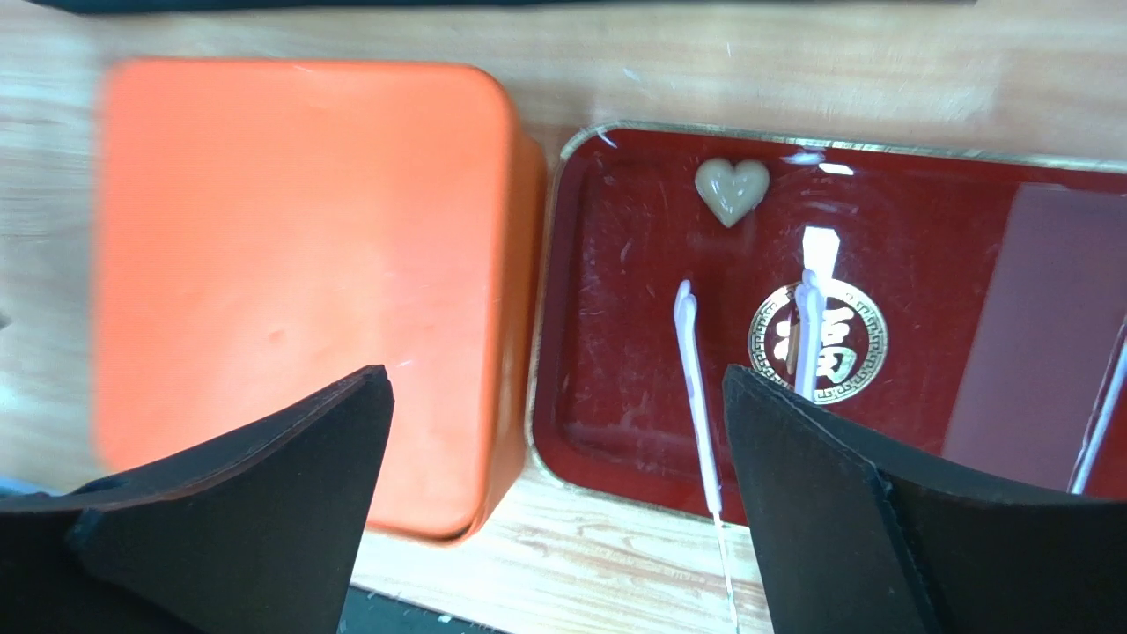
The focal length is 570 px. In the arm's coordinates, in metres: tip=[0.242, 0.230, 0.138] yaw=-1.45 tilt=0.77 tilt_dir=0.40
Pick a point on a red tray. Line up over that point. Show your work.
Red tray: at (983, 256)
Going straight down, the gripper lands at: (625, 314)
Error right in the image ≈ 0.143 m
Error up in the image ≈ 0.028 m
Image right, in the arm's axes = (cos(yaw), sin(yaw)) = (cos(-1.45), sin(-1.45)) = (0.121, -0.993)
Image up, in the arm's axes = (-sin(yaw), cos(yaw)) = (0.993, 0.121)
Move = error right * image right + error up * image up = 0.143 * (0.121, -0.993) + 0.028 * (0.993, 0.121) = (0.045, -0.139) m
New position = tip + move = (0.242, 0.230) + (0.045, -0.139) = (0.287, 0.091) m
Length of the move = sqrt(0.045^2 + (-0.139)^2) = 0.146 m
Lined up already (within 0.02 m)? 0.146 >= 0.02, so no
